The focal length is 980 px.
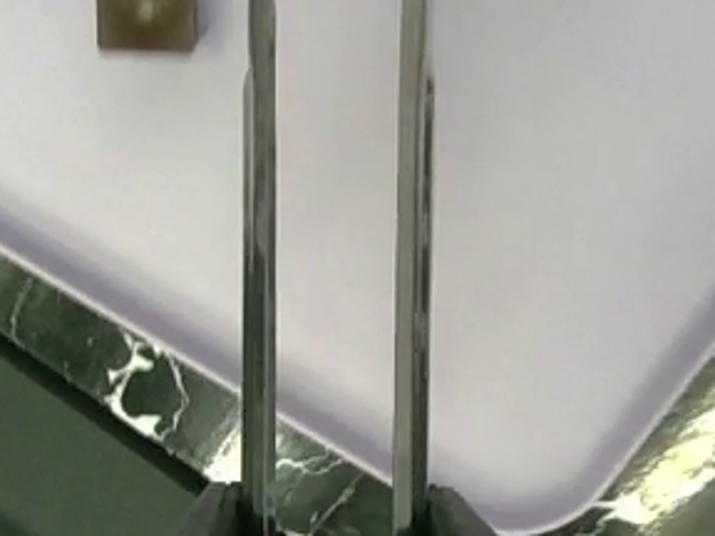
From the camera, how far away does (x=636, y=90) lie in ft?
0.951

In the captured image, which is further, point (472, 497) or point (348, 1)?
point (472, 497)

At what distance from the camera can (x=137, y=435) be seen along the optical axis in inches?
12.73

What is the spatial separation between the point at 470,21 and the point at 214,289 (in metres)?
0.111

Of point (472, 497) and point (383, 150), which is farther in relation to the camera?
point (472, 497)

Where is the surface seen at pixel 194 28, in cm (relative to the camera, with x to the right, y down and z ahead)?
(-4.6, -6.7, 28.2)

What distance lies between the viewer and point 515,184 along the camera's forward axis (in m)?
0.297

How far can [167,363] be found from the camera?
1.042 feet

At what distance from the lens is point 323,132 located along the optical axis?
0.975ft

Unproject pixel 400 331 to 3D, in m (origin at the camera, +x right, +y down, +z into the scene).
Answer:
(0.014, 0.020, 0.306)

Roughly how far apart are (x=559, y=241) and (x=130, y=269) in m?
0.134

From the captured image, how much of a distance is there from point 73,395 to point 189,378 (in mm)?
40

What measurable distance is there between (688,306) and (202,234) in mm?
152

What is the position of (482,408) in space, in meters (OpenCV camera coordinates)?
(0.040, 0.045, 0.312)

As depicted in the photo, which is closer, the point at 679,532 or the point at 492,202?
the point at 492,202

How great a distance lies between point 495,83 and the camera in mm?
292

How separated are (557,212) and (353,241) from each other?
0.062 metres

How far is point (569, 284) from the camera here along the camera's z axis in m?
0.302

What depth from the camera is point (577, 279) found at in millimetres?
302

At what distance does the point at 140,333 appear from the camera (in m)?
0.300

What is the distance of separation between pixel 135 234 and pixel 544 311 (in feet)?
0.427
